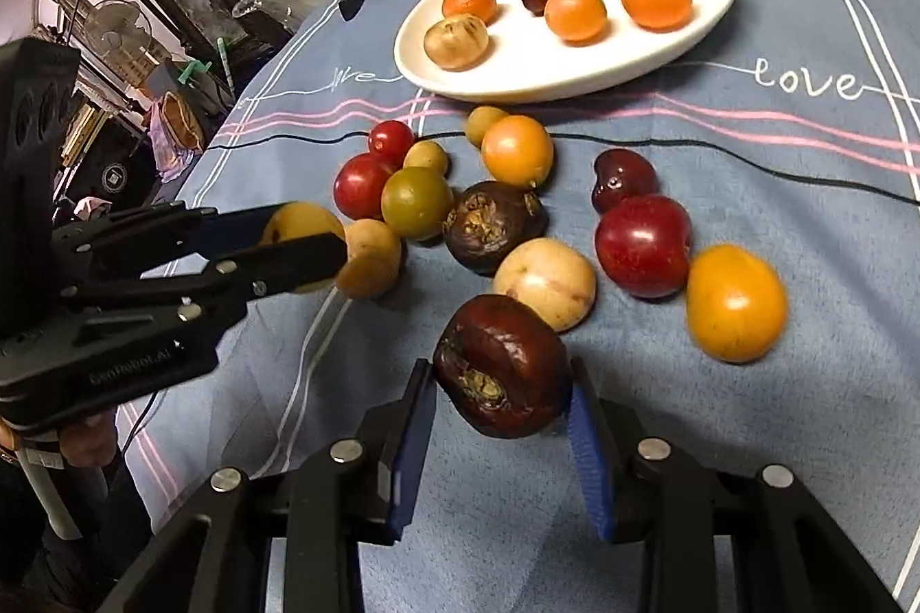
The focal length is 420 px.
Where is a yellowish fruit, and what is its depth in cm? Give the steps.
Pixel: (371, 269)
Edge pixels: (363, 298), (378, 220)
Apparent size = sqrt((378 - 363)^2 + (298 - 220)^2) = 79 px
Physical size: about 4.2 cm
Depth = focal length * physical size / apparent size = 420 * 4.2 / 79 = 22.3 cm
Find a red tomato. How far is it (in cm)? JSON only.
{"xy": [391, 139], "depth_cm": 25.0}
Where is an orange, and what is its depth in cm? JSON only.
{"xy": [738, 309], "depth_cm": 12.0}
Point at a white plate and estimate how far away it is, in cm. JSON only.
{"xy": [528, 64], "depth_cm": 25.3}
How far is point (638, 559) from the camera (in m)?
0.12
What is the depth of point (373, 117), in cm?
30.2
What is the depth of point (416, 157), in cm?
23.3
